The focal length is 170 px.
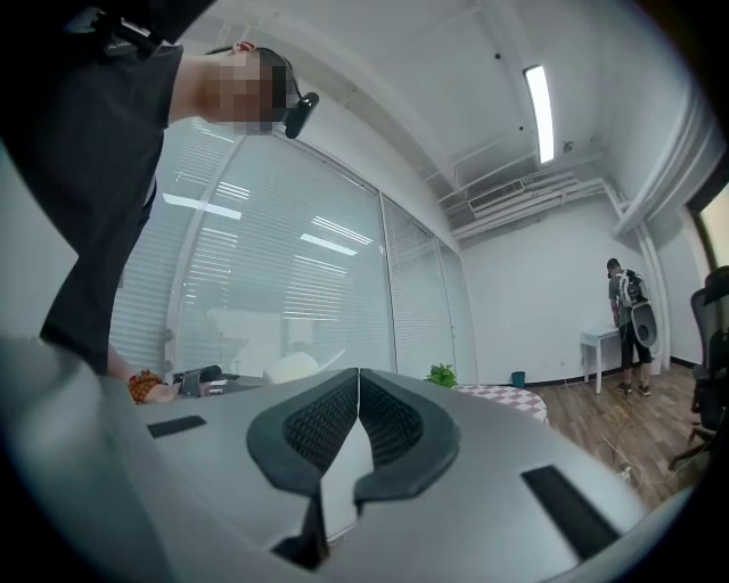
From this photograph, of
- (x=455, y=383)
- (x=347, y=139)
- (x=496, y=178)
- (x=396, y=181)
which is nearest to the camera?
(x=455, y=383)

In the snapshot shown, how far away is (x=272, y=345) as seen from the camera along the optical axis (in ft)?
1.99

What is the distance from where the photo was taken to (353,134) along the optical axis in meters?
1.39

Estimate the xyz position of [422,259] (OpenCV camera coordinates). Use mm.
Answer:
(608, -269, 1685)

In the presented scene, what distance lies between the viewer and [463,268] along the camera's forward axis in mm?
2925

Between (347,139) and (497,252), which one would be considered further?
(497,252)

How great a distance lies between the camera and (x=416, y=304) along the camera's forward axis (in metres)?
1.40

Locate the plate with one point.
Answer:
[299,366]

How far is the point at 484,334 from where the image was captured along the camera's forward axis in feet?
8.26

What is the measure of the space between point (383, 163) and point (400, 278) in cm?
131.8

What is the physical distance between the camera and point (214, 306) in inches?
19.48

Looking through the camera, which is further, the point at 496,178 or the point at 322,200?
the point at 496,178

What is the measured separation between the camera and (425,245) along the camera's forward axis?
1.85 metres

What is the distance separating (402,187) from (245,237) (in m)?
1.77

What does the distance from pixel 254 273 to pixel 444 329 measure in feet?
5.80

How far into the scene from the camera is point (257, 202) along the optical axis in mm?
686

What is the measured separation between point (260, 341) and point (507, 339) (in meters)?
3.29

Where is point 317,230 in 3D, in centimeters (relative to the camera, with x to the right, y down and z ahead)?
(-24.1, -29.6, 88.8)
